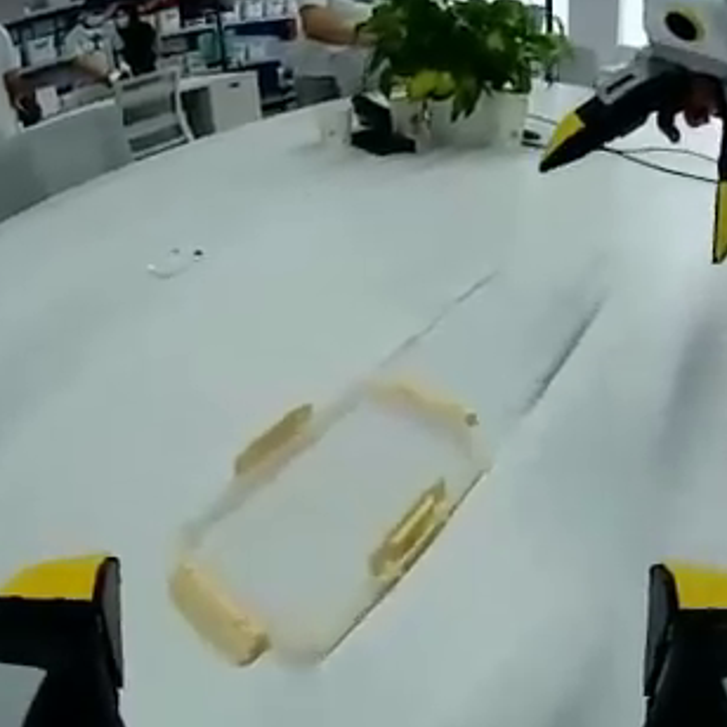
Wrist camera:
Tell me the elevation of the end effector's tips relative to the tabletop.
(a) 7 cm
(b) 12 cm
(b)
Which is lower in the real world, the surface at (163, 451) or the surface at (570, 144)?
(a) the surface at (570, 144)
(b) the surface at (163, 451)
(b)
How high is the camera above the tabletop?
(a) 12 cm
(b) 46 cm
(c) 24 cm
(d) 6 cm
(c)
